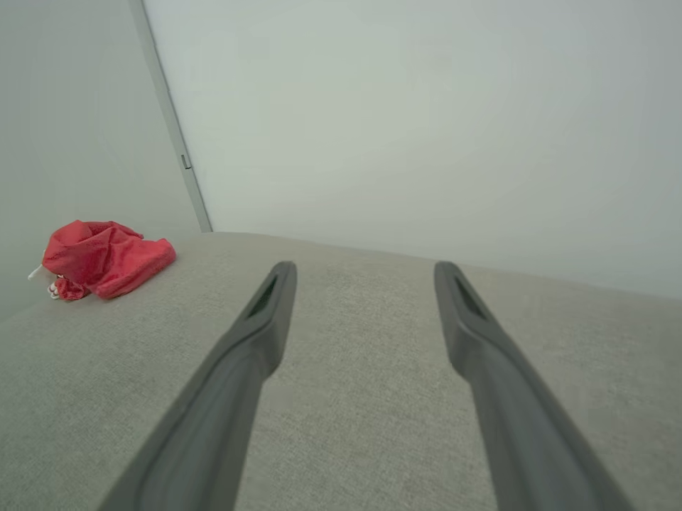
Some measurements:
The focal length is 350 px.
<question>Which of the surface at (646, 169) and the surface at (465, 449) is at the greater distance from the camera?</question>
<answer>The surface at (646, 169)</answer>
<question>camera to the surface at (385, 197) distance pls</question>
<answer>25.9 in</answer>
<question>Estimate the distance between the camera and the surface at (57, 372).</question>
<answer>13.7 in</answer>
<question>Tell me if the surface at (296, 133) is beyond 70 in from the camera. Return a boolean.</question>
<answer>False</answer>
